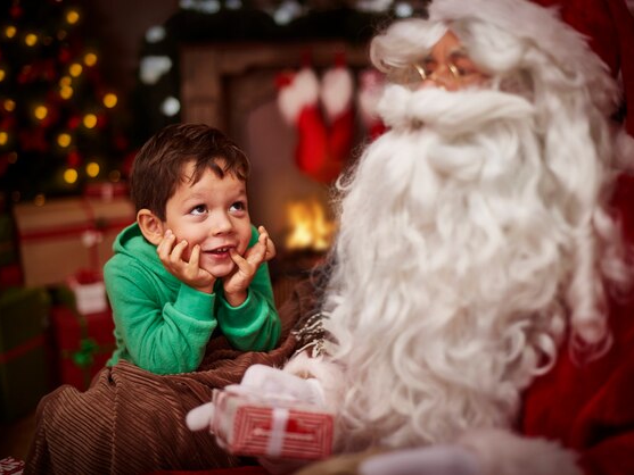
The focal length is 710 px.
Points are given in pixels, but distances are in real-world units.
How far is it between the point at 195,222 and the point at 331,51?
2628 mm

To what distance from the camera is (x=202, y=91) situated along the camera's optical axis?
3521 mm

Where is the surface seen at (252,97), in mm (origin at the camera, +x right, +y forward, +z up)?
(-338, 3703, 734)

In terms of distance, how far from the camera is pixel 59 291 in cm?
297

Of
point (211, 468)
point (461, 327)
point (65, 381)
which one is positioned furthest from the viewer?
point (65, 381)

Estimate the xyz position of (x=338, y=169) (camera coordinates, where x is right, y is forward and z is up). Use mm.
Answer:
(115, 3766, 360)

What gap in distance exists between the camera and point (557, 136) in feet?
3.20

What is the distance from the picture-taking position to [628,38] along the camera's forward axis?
106 cm

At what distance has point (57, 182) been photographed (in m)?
3.12

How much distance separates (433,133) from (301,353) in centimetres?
48

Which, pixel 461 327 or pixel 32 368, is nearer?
pixel 461 327

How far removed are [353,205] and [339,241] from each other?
0.08 m

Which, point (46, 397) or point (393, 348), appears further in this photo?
point (46, 397)

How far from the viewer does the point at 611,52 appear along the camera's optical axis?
1.05 meters

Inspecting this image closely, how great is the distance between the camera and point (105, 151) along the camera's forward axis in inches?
132

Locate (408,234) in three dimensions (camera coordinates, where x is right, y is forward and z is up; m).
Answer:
(0.13, 1.04, 0.00)

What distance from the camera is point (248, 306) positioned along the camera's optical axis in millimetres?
1359

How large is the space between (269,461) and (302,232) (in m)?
2.74

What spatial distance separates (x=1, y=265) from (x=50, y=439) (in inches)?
75.5

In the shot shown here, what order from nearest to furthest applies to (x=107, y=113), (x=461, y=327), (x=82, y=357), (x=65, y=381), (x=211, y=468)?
(x=461, y=327), (x=211, y=468), (x=82, y=357), (x=65, y=381), (x=107, y=113)

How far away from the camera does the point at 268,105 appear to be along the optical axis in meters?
3.74

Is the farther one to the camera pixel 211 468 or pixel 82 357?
pixel 82 357

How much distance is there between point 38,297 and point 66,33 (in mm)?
1157
